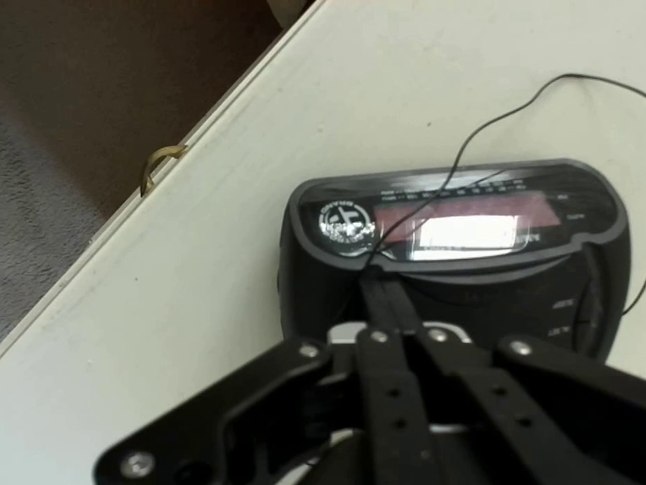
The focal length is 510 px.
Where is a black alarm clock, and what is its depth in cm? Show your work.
Position in the image: (501, 244)
Opposite edges: (281, 238), (629, 263)
Span in the image = sqrt((629 - 281)**2 + (263 - 238)**2) = 349 px
Real span ~ 13.5 cm
Depth = focal length * real span / span in the image = 510 * 13.5 / 349 = 19.7 cm
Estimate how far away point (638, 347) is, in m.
0.26
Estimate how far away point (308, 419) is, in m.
0.12
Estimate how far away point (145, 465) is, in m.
0.09
